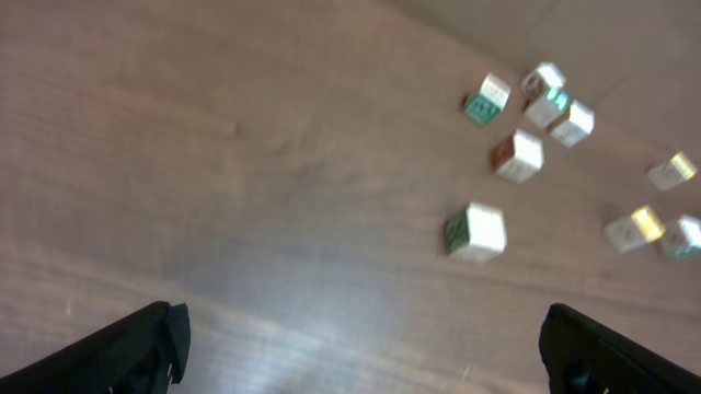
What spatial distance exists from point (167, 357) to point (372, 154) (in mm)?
231

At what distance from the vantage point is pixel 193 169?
0.23m

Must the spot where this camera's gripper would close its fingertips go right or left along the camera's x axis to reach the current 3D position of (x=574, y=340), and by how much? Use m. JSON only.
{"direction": "right", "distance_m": 0.049}

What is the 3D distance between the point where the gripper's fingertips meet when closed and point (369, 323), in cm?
14.3

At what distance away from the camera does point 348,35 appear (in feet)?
1.20

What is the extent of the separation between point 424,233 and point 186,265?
17.1cm

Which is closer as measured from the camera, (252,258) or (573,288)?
(252,258)

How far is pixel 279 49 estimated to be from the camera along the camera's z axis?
1.044ft

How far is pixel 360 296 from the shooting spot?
0.24 m

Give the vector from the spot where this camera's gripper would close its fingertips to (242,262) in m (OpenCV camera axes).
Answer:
(-0.066, 0.006, 0.123)

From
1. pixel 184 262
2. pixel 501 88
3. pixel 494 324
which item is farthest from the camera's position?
pixel 501 88

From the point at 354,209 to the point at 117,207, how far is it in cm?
15.1

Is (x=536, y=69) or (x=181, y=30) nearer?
(x=181, y=30)

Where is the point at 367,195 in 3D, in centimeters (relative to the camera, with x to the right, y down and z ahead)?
(1.2, -0.2, 27.8)

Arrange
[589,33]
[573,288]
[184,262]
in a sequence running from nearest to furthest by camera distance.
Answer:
[184,262]
[573,288]
[589,33]

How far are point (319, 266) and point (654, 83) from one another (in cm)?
49.4

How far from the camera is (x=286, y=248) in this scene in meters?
0.23

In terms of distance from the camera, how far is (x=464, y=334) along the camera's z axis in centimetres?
25.2

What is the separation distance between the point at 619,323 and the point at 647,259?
10.8 cm

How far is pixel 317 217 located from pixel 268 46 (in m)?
0.17

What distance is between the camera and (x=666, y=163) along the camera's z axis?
444 mm

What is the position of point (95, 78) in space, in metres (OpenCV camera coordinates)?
(-0.174, -0.082, 0.239)

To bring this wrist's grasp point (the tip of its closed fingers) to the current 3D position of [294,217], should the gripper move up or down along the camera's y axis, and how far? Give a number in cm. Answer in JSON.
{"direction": "up", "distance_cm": 2.1}

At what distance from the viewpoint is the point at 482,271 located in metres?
0.28

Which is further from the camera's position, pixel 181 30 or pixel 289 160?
pixel 181 30

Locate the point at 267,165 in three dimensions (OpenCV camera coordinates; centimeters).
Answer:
(-6.1, -2.3, 25.7)

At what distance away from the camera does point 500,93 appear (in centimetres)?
36.3
